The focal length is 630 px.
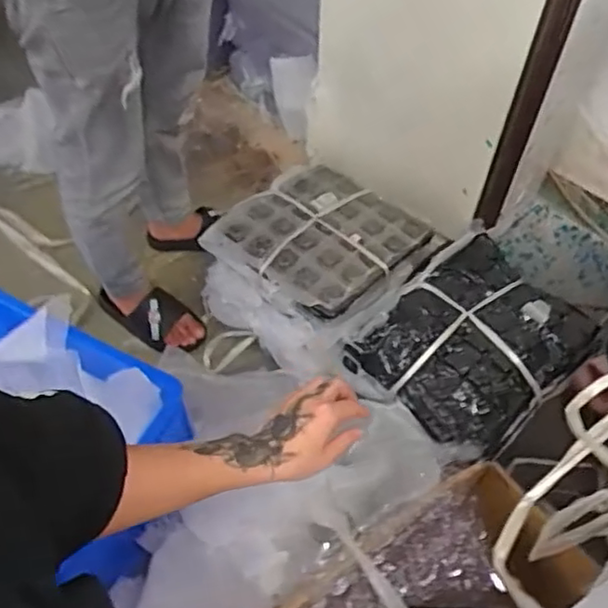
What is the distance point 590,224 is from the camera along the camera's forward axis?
145.1cm

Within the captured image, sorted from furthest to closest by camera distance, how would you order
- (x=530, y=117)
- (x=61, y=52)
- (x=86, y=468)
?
(x=530, y=117) > (x=61, y=52) > (x=86, y=468)

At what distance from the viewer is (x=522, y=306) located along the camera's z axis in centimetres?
109.9

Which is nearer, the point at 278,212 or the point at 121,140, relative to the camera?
the point at 121,140

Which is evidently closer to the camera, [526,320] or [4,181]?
[526,320]

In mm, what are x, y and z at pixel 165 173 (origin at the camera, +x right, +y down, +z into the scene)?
(-283, -268, 1299)

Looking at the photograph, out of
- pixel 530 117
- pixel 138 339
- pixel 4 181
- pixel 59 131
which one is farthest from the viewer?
pixel 4 181

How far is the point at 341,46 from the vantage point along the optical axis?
1241 millimetres

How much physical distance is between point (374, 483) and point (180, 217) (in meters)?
0.760

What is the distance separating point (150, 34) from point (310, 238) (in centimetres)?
46.0

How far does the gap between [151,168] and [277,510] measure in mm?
706

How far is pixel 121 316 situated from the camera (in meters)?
1.328

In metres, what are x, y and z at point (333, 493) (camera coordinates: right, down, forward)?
(0.047, 0.305, 1.019)

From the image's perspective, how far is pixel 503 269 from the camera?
3.775 ft

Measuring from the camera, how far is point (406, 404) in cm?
107.7

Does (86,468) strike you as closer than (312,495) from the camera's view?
Yes

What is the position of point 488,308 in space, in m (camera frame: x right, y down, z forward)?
(0.316, 0.007, 1.083)

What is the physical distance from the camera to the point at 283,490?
1.017 m

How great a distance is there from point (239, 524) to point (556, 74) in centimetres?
92.0

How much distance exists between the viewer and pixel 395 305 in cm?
111.2

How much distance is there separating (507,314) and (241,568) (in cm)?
60.3

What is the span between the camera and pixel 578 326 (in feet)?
3.530

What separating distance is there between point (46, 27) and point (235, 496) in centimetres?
72.5
